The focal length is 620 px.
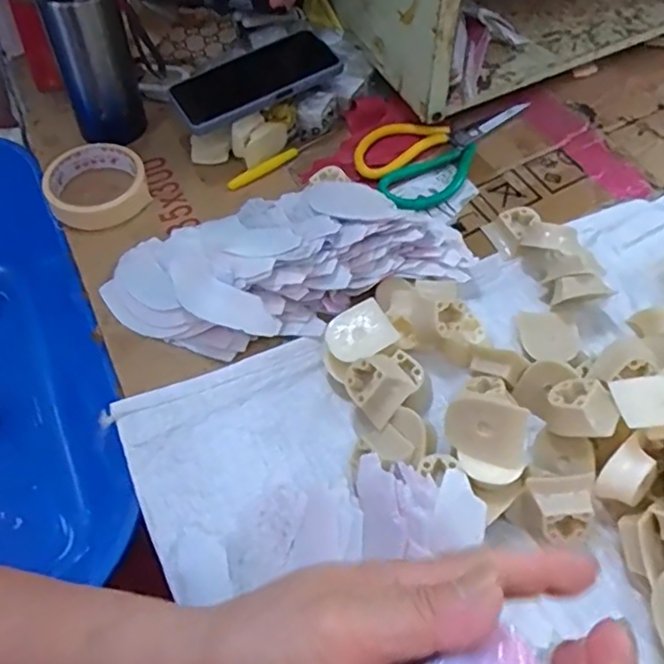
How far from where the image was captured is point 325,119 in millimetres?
611

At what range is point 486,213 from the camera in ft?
1.86

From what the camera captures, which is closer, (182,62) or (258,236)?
(258,236)

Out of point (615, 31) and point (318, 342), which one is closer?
point (318, 342)

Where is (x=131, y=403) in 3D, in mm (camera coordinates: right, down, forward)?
(-148, 52, 459)

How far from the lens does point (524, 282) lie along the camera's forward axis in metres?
0.53

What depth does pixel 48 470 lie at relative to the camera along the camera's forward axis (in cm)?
67.4

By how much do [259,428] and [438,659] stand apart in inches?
10.89

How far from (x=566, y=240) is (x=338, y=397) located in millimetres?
227

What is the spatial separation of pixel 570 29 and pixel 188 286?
476 mm

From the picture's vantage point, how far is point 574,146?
1.979 feet

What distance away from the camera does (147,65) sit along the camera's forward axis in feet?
2.18

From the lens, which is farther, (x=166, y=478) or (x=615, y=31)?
(x=615, y=31)

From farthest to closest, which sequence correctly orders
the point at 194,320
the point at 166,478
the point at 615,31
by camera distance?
the point at 615,31
the point at 194,320
the point at 166,478

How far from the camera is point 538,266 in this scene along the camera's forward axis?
536 mm

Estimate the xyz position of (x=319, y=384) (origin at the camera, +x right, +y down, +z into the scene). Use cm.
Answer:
(-1.0, 4.0, 48.8)

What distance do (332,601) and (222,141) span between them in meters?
0.49

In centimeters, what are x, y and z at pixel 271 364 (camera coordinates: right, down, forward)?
(-4.8, 2.5, 48.9)

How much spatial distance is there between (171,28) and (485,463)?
1.760 feet

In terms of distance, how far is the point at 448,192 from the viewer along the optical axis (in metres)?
0.57

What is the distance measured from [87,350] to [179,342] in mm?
267

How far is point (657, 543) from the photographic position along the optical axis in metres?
0.40

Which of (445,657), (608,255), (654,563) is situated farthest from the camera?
(608,255)
